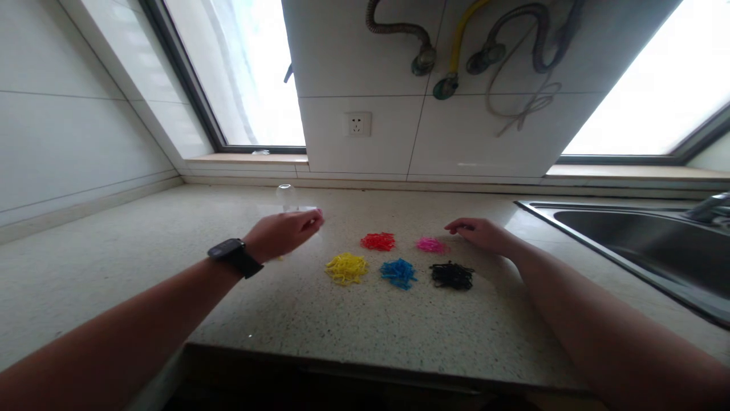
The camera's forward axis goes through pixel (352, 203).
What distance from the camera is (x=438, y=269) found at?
0.316 m

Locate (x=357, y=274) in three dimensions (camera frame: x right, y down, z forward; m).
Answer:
(0.008, 0.165, 0.310)

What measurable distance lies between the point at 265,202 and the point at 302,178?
0.182 m

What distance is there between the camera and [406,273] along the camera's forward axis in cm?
30.4

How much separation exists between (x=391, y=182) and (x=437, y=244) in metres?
0.364

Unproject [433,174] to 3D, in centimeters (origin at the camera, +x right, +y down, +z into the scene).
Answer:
(28.3, -13.3, 63.0)

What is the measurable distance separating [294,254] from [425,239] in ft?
0.918

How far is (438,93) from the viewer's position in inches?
18.50

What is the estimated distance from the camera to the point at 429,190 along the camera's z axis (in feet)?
2.170

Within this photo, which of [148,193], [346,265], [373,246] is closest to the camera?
[346,265]

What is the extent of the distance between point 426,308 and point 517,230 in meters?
0.372

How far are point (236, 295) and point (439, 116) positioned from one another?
0.710 m

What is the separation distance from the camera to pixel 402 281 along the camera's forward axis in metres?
0.295

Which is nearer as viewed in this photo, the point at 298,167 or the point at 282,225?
the point at 282,225

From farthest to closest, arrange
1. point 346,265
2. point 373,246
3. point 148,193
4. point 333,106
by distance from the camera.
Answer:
point 148,193, point 333,106, point 373,246, point 346,265

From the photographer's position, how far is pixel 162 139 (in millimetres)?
646

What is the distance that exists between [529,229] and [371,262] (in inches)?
16.70

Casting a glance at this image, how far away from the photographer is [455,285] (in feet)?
0.948

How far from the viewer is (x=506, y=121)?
19.22 inches

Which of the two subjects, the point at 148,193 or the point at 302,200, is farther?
the point at 148,193

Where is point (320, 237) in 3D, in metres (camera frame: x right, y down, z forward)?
(-0.076, 0.107, 0.414)

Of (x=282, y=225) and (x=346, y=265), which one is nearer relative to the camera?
(x=282, y=225)

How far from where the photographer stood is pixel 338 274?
0.308 meters
